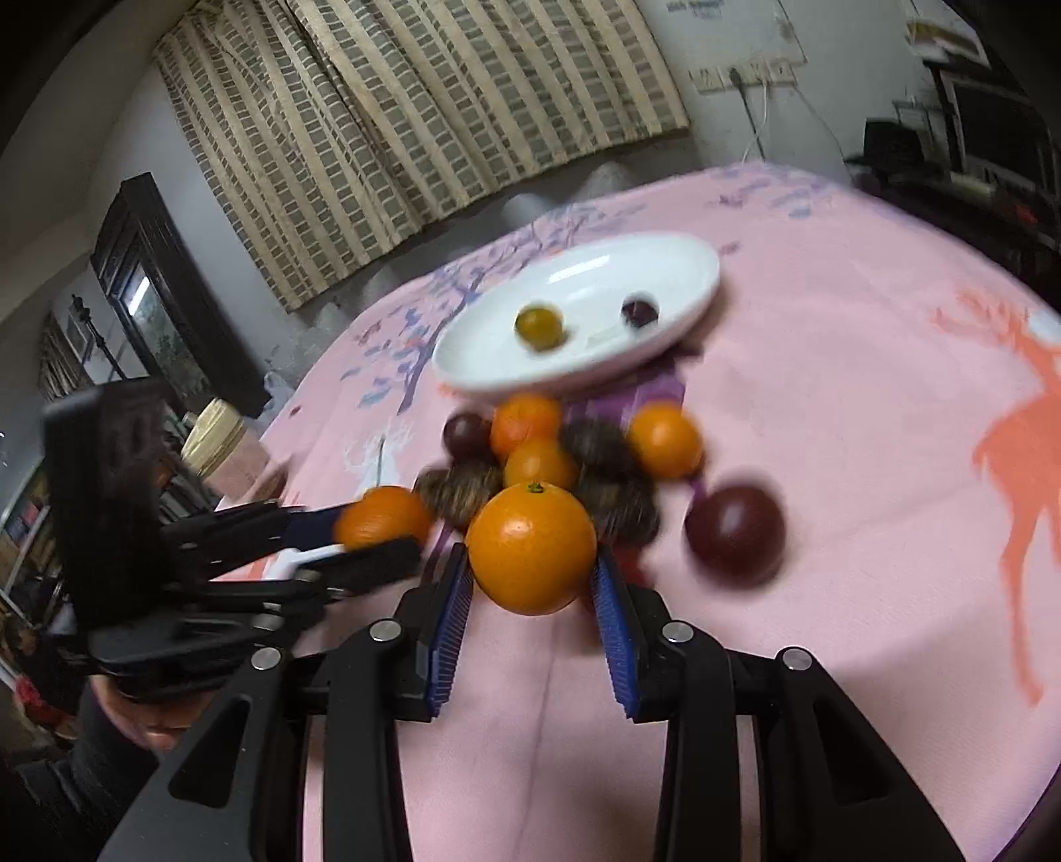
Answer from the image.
Is the white plate @ (690, 262) nearer to the camera than the pink cloth @ (829, 398), or the other way round?
Answer:
The pink cloth
Give me the depth of the striped curtain @ (398, 120).
Answer:
74.5 centimetres
Find the distance between the yellow-green fruit @ (539, 325) and the camera.
Answer:
30.1 centimetres
